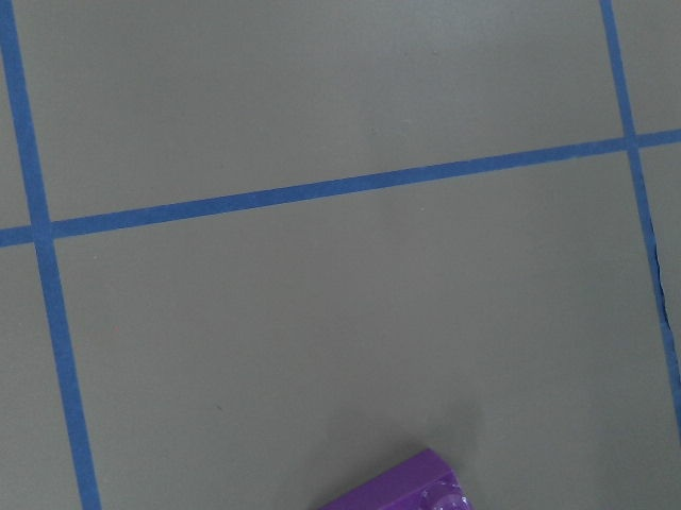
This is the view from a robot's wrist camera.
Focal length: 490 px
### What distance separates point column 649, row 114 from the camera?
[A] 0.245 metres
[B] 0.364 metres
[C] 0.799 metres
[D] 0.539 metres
B

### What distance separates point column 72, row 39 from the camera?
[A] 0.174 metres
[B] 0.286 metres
B

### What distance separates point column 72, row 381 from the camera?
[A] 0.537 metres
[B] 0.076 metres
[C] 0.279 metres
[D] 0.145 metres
C

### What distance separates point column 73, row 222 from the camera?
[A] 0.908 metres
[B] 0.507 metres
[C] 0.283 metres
C

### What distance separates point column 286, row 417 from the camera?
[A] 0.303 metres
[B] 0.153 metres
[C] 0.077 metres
A

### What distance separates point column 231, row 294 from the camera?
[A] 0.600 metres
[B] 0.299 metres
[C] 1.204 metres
B

